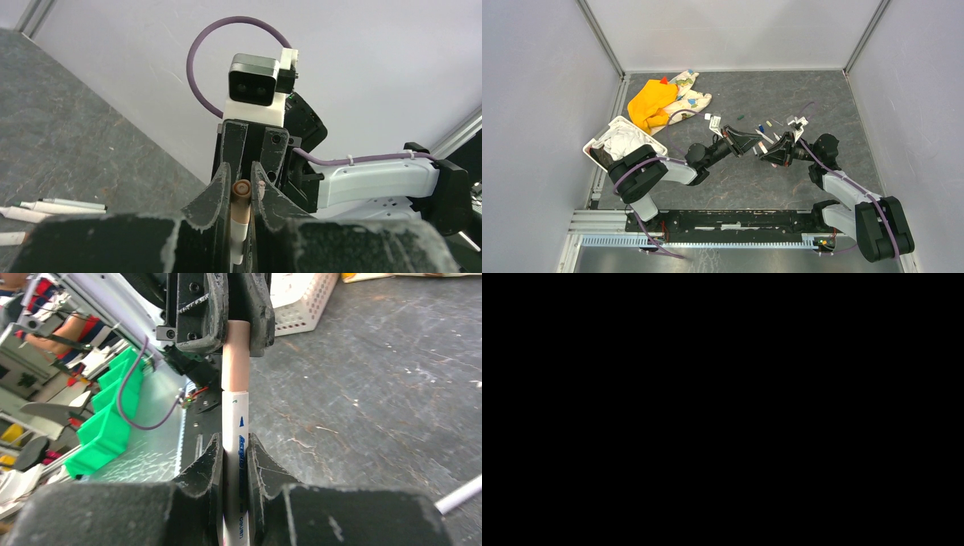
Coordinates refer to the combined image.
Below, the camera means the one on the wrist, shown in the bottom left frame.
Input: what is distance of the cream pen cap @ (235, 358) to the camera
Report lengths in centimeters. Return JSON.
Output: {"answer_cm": 10.7}
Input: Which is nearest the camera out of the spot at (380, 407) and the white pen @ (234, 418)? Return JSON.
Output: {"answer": "white pen @ (234, 418)"}
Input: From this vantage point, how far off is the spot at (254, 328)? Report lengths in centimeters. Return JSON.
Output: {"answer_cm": 10.4}
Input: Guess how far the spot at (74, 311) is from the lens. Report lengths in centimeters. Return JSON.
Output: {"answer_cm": 76.6}
